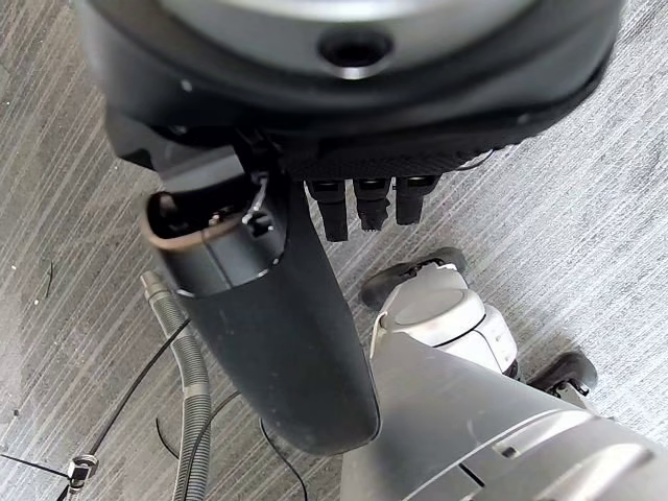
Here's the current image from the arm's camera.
Q: Where along the depth axis is the point at [633, 200], counting from the camera?
A) 23.7cm
B) 50.0cm
A: B) 50.0cm
Q: For this image, determine the depth of the point at [412, 172].
A) 7.7cm
B) 3.6cm
A: A) 7.7cm
Q: Would you say the point at [338, 296] lies more than 6cm from where the camera is?
A) Yes
B) No
A: A) Yes
